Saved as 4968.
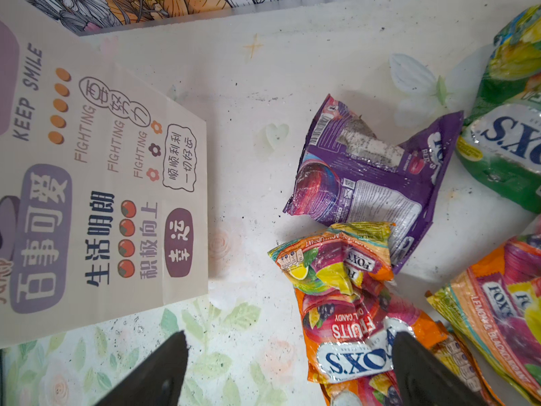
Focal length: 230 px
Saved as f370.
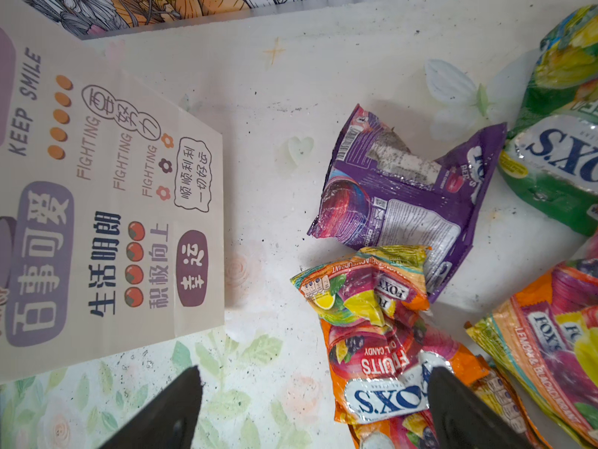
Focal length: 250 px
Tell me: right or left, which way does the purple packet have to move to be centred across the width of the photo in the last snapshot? left
